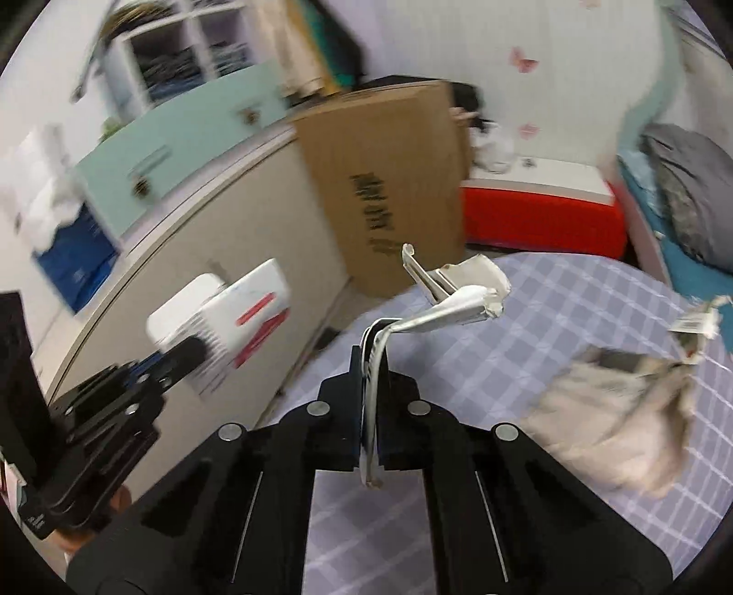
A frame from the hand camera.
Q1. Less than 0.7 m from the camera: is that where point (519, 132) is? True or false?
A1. False.

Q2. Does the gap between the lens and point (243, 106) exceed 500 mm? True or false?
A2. True.

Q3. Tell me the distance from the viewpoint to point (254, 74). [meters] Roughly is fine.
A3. Around 0.71 m.

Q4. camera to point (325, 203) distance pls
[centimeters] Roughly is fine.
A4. Roughly 100 cm from the viewpoint.

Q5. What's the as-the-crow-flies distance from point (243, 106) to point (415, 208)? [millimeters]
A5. roughly 662 mm

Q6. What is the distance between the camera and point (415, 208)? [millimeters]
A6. It's 859 mm away.

